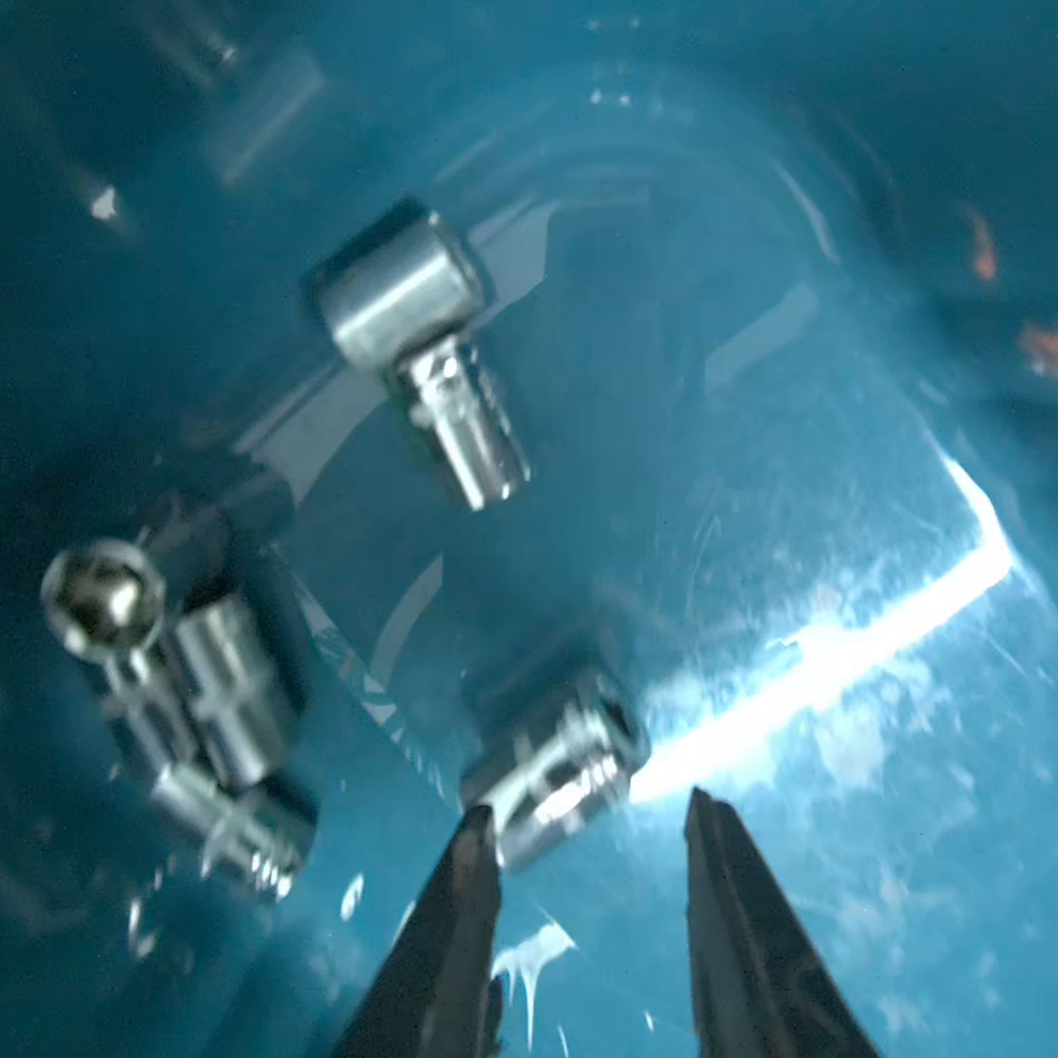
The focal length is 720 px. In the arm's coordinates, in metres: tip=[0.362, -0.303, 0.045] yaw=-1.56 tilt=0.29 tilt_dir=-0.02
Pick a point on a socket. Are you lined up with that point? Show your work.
Socket: at (556, 772)
Spot straight below the gripper: (597, 766)
Offset right in the image ~ -0.006 m
Offset up in the image ~ -0.002 m
Image right, in the arm's axes = (cos(yaw), sin(yaw)) = (cos(-1.56), sin(-1.56)) = (0.011, -1.000)
Image up, in the arm's axes = (-sin(yaw), cos(yaw)) = (1.000, 0.011)
Move = offset right * image right + offset up * image up = -0.006 * (0.011, -1.000) + (-0.002) * (1.000, 0.011) = (-0.002, 0.006) m
New position = tip + move = (0.362, -0.303) + (-0.002, 0.006) = (0.360, -0.297) m
Length of the move = sqrt((-0.002)**2 + 0.006**2) = 0.006 m
Lined up (within 0.02 m)? 0.006 < 0.02, so yes
